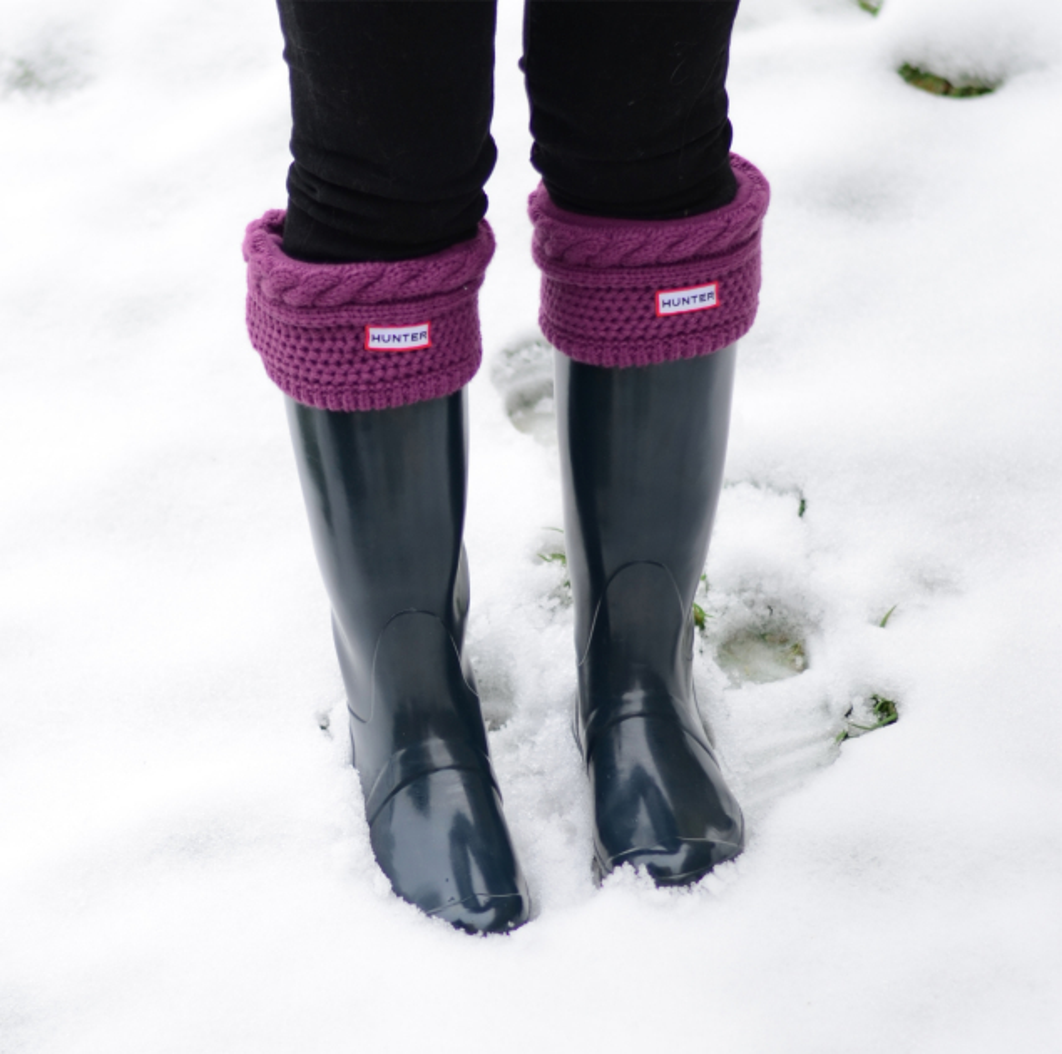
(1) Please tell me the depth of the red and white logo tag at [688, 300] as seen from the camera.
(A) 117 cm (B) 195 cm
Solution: A
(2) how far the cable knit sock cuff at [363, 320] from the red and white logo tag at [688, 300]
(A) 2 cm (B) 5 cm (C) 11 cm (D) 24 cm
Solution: D
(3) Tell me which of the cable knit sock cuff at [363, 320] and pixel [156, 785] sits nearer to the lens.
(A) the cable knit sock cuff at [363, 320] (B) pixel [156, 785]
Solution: A
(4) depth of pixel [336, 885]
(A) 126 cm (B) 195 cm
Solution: A
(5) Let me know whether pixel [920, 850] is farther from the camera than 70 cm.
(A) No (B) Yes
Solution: B
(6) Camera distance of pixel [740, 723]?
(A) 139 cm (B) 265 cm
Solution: A
